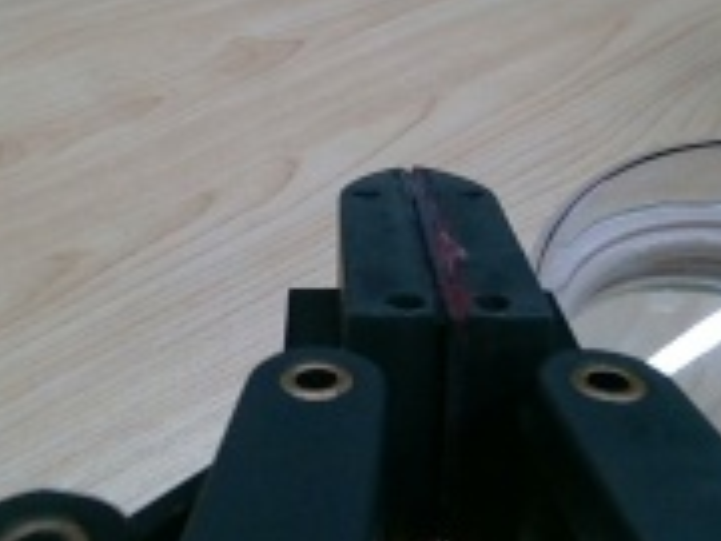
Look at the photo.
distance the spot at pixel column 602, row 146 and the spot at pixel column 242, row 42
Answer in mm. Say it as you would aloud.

one hundred forty-seven millimetres

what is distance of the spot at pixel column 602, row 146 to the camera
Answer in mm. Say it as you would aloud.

three hundred fifteen millimetres

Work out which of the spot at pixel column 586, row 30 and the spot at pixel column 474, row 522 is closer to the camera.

the spot at pixel column 474, row 522

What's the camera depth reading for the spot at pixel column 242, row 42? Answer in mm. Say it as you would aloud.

three hundred forty-five millimetres

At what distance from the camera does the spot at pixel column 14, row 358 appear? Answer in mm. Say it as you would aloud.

two hundred thirty-two millimetres

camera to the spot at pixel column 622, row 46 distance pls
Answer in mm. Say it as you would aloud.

three hundred sixty-three millimetres

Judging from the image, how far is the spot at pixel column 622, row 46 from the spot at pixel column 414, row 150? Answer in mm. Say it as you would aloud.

one hundred twenty millimetres

